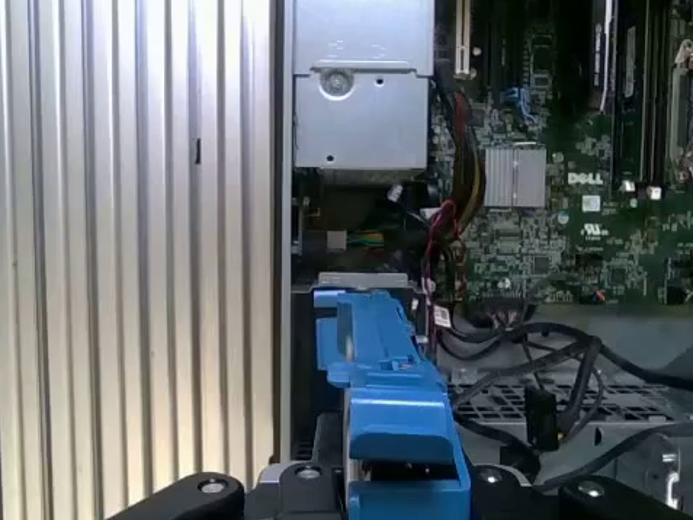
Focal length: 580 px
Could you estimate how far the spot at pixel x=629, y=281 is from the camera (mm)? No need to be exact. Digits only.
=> 438
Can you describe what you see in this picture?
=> An open Dell computer case lies beside a ridged metal surface, with a circuit board, a metal box, cables and a blue plastic part near the gripper.
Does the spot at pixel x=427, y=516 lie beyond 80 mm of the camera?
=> Yes.
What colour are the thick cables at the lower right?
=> The thick cables are black.
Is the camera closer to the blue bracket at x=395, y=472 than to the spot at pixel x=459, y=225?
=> Yes.
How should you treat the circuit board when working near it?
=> Avoid pressing or scraping it
